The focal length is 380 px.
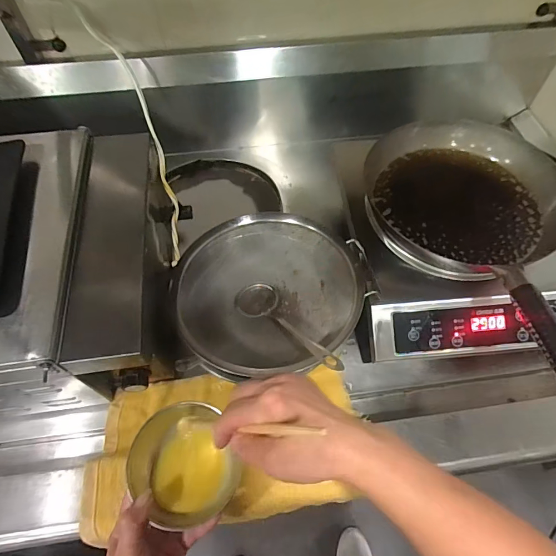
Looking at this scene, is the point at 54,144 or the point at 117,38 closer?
the point at 54,144

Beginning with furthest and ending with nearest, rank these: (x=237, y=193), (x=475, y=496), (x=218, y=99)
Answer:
(x=237, y=193)
(x=218, y=99)
(x=475, y=496)

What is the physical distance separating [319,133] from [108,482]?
32.45 inches

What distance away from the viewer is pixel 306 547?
3.683 feet

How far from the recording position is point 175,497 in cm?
40.1

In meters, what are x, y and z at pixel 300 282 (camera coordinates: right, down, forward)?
(0.037, 0.008, 0.633)

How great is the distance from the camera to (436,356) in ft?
1.87

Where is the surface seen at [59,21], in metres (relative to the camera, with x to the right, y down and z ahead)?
(-0.371, -0.436, 0.652)

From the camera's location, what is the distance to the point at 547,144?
33.26 inches

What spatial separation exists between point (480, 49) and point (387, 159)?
62.8 centimetres

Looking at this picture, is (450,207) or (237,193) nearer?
(450,207)

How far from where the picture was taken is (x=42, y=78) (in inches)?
27.05

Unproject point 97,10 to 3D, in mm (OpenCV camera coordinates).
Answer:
(-293, -434, 622)

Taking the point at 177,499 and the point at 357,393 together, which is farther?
the point at 357,393

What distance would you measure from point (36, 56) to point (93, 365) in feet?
1.83

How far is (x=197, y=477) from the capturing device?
16.44 inches

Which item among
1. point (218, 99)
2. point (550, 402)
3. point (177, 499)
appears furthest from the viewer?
point (218, 99)

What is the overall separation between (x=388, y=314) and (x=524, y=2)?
66.9cm

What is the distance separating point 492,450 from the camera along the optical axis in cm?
53.7

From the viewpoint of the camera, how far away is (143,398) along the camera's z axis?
1.908 ft

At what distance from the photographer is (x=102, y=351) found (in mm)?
496

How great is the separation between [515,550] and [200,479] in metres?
0.29

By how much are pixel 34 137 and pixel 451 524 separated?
0.68 meters
